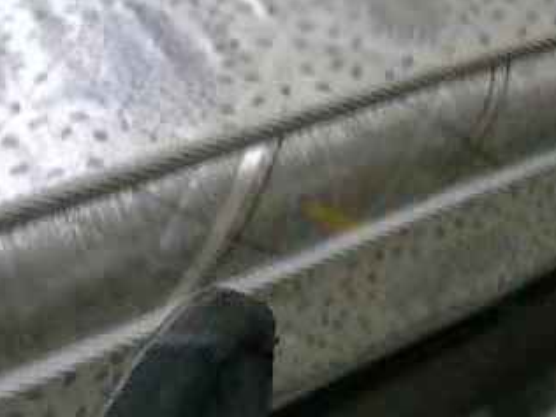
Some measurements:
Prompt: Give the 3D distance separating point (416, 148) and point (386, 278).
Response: 86 mm

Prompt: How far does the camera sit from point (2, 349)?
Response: 332 mm

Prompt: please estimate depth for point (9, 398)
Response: 340 mm

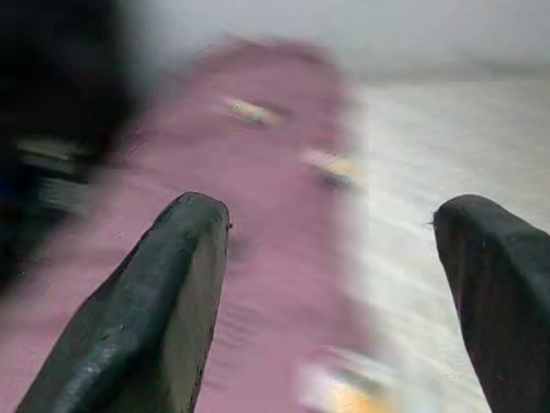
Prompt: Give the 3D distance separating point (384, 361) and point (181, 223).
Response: 459 mm

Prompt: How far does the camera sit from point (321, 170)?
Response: 778 mm

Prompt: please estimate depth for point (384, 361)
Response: 489 mm

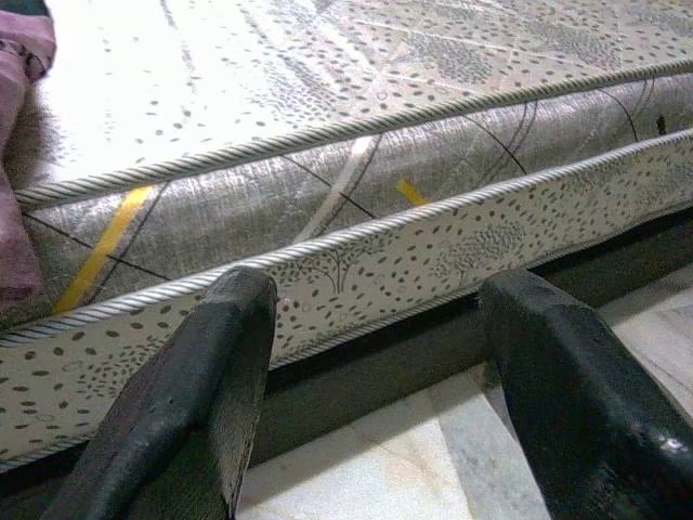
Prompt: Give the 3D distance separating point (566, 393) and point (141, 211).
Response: 243 mm

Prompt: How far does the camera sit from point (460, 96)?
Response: 347 mm

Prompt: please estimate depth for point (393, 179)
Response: 316 mm

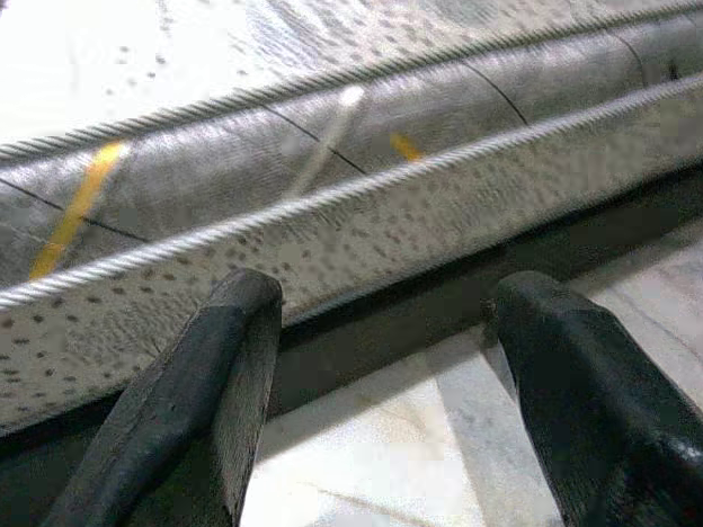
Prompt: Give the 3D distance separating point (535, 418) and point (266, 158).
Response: 236 mm

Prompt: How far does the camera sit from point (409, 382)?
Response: 617 mm

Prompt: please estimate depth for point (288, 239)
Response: 332 mm

